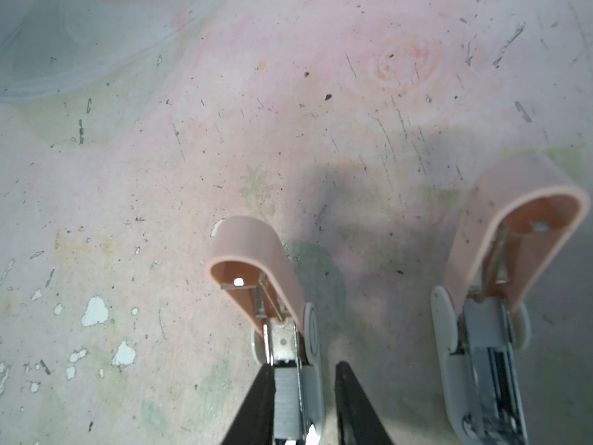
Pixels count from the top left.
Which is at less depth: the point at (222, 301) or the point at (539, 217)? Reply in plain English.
When the point at (222, 301) and the point at (539, 217) are compared by distance to the camera, the closer is the point at (539, 217).
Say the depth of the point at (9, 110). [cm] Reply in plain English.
The depth at the point at (9, 110) is 22.5 cm.
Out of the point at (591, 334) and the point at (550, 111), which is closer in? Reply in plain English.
Of the point at (591, 334) and the point at (550, 111), the camera is closer to the point at (591, 334).
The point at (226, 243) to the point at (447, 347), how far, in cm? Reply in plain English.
The 3D distance between the point at (226, 243) and the point at (447, 347) comes to 9.9 cm.
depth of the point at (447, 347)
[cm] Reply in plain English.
By my estimate, the point at (447, 347) is 10.3 cm from the camera.
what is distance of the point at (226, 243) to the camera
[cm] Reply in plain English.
The photo places the point at (226, 243) at a depth of 7.5 cm.
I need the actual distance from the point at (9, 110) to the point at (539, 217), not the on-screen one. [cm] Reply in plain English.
The distance of the point at (9, 110) from the point at (539, 217) is about 36.1 cm.
